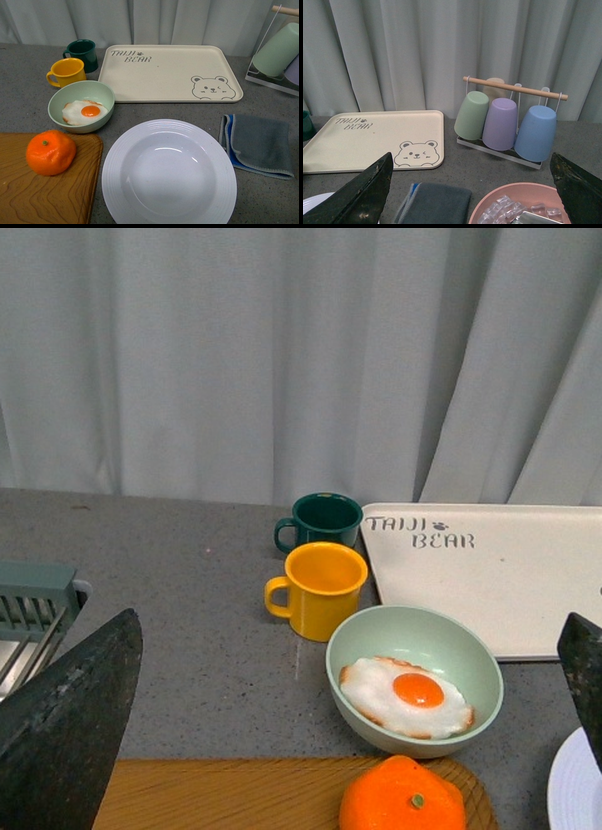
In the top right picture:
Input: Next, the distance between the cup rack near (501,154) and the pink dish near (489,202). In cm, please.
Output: 21.1 centimetres.
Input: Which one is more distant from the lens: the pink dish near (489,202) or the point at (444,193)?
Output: The point at (444,193).
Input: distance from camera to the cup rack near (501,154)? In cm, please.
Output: 48.8 centimetres.
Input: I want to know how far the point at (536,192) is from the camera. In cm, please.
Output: 30.6 centimetres.
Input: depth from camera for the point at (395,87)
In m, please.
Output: 0.613 metres.
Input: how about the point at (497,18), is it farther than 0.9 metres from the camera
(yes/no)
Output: No.
